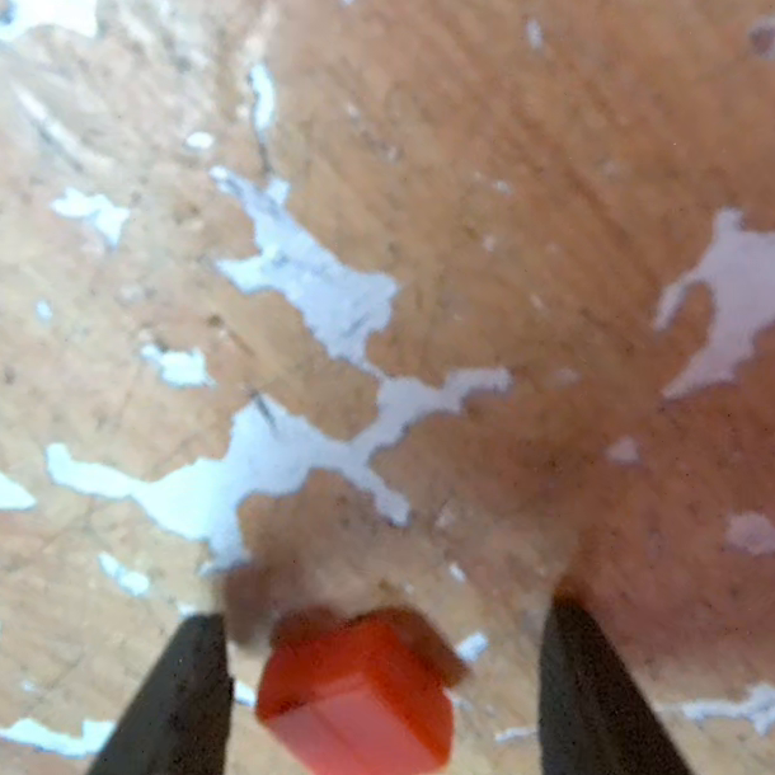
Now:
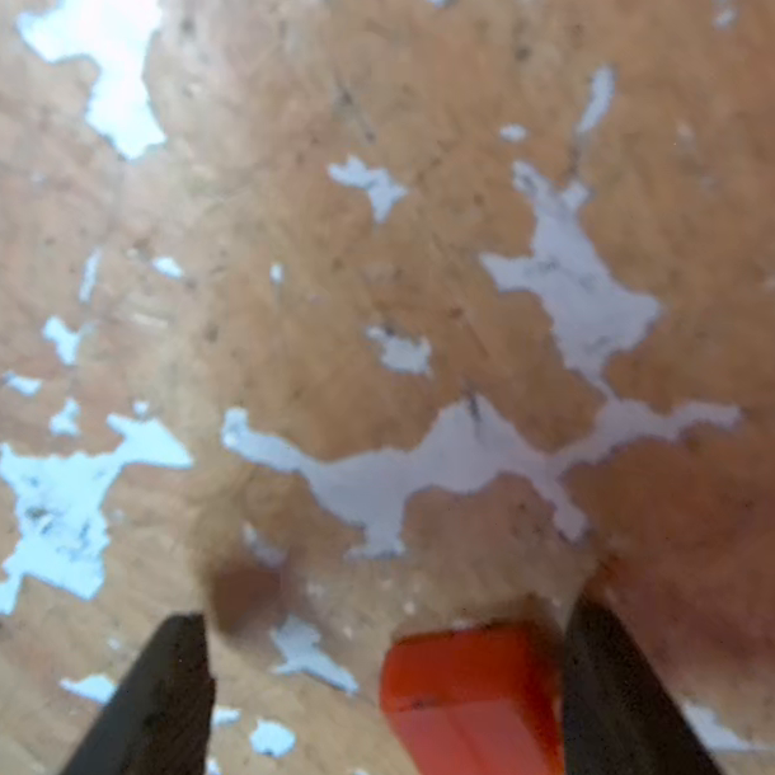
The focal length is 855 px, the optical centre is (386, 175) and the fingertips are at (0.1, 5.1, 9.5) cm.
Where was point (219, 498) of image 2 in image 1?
[70, 533]
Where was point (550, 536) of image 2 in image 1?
[379, 524]
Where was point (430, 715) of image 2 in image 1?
[299, 717]
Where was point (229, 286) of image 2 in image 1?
[7, 329]
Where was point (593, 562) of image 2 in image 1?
[429, 543]
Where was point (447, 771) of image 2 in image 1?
[338, 771]
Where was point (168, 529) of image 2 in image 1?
[36, 569]
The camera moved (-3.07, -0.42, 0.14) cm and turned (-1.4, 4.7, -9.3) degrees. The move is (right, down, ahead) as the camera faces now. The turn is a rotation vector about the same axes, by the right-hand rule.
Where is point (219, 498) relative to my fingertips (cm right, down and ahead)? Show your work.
In image 1: (70, 533)
Lens distortion: small
Corrected for the turn = (70, 533) rotated by (1.4, -4.7, 9.3) degrees = (-63, 459)
Shift in x = -63 − 219 = -282 px
Pixels from centre = -63 − 386 = -449 px
Depth = (focal length × move right − pixels from centre × move ahead) ÷ shift = (855 × (-3.07) − (-449) × 0.14) ÷ (-282) = (-2624.85 − (-62.86)) ÷ (-282) = -2561.99 ÷ (-282) = 9.1 cm
Right of the camera ≈ -1.8 cm
Down from the camera ≈ 3.2 cm
Offset = (right, down, depth) − fingertips = (-1.8, 3.2, 9.1) − (0.1, 5.1, 9.5) = (-1.9, -1.9, -0.4) cm
Between the fingers? no
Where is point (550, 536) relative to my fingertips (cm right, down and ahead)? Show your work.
In image 1: (379, 524)
Lens distortion: small
Corrected for the turn = (379, 524) rotated by (1.4, -4.7, 9.3) degrees = (255, 491)
Shift in x = 255 − 550 = -295 px
Pixels from centre = 255 − 386 = -131 px
Depth = (focal length × move right − pixels from centre × move ahead) ÷ shift = (855 × (-3.07) − (-131) × 0.14) ÷ (-295) = (-2624.85 − (-18.34)) ÷ (-295) = -2606.51 ÷ (-295) = 8.8 cm
Right of the camera ≈ 1.7 cm
Down from the camera ≈ 3.5 cm
Offset = (right, down, depth) − fingertips = (1.7, 3.5, 8.8) − (0.1, 5.1, 9.5) = (1.6, -1.6, -0.7) cm
Between the fingers? maybe
